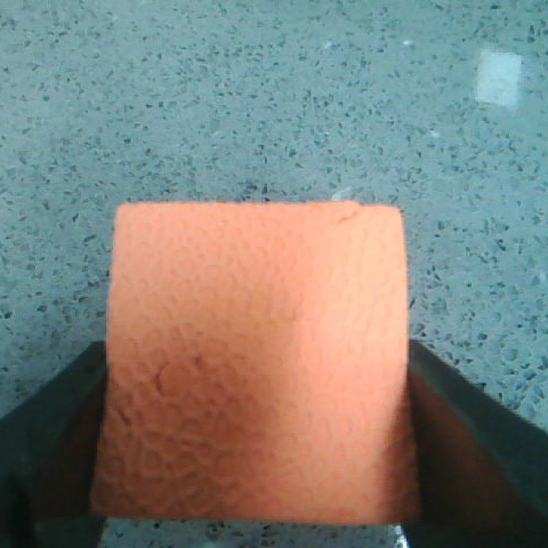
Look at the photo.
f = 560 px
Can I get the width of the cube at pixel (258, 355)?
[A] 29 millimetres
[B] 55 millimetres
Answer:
B
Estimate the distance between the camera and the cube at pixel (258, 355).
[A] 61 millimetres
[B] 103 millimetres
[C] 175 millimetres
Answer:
B
